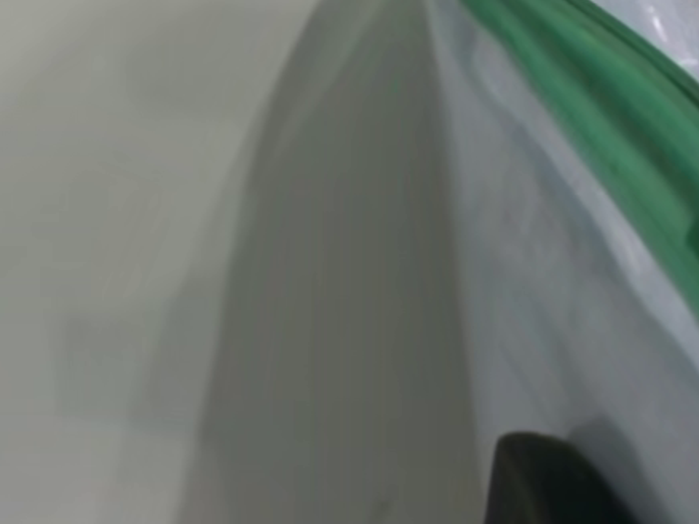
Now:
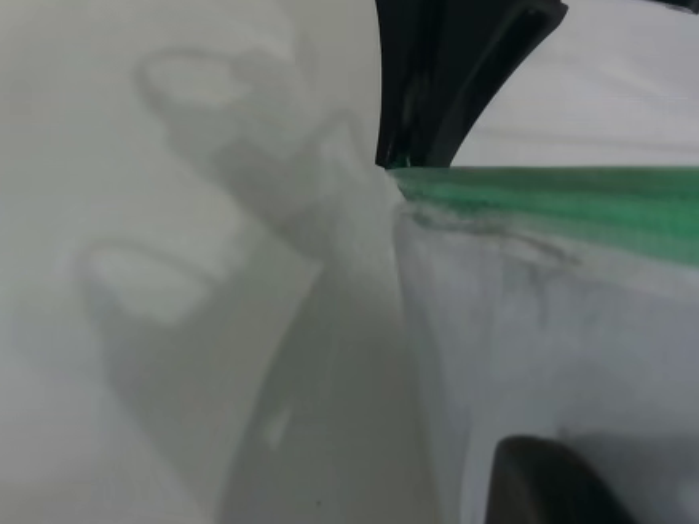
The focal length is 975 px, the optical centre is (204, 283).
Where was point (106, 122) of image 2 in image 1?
out of view
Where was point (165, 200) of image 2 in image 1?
out of view
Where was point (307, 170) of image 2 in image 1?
out of view
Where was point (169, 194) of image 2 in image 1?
out of view
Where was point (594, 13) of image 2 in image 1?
out of view
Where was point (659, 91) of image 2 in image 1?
out of view
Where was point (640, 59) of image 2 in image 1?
out of view
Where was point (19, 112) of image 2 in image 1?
out of view
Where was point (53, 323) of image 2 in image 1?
out of view
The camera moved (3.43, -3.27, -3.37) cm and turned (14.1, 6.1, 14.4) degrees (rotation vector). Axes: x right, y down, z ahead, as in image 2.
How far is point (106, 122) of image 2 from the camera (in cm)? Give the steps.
In image 1: out of view, so can't triangulate
Depth ≈ 43.0 cm
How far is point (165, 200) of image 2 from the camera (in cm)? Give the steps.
In image 1: out of view, so can't triangulate
Depth ≈ 40.9 cm
